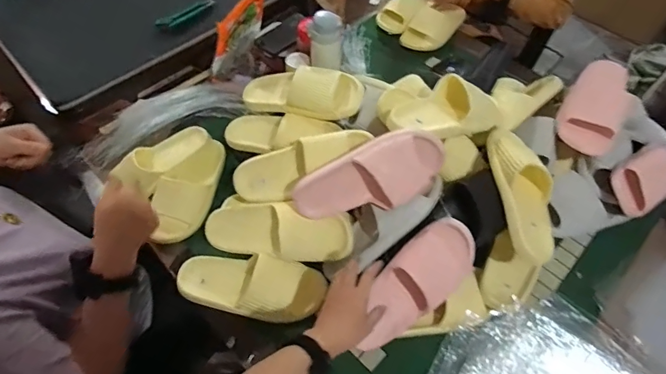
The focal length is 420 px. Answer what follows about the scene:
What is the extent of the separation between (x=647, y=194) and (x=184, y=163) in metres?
0.871

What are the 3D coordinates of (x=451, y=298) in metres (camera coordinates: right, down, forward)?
(0.198, 0.186, 0.695)

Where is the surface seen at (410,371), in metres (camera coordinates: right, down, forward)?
(0.124, 0.296, 0.669)

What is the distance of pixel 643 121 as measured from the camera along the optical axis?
0.819m

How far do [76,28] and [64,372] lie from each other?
90.3 cm

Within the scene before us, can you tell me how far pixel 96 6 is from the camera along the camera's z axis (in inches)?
41.98

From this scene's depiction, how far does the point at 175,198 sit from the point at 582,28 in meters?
1.910

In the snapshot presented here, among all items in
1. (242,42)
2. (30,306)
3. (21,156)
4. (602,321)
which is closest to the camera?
(30,306)

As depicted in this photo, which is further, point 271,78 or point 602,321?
point 271,78

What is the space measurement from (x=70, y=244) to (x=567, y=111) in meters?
0.890

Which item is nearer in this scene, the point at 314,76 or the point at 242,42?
the point at 314,76

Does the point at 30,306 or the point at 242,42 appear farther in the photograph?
the point at 242,42

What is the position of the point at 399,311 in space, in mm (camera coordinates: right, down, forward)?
(107, 199, 665)

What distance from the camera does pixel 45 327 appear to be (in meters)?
0.514

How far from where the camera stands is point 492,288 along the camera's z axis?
0.711 m

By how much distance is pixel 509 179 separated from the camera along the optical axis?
686 mm

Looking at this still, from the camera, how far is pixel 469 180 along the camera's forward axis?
0.715 m

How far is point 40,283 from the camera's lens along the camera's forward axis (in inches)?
21.29

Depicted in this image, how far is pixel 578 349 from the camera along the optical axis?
0.655 meters

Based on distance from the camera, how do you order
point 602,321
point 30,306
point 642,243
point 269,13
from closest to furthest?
point 30,306 < point 602,321 < point 642,243 < point 269,13

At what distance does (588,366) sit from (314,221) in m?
0.485

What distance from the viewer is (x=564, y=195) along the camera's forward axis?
0.786m

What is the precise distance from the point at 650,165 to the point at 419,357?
1.779ft
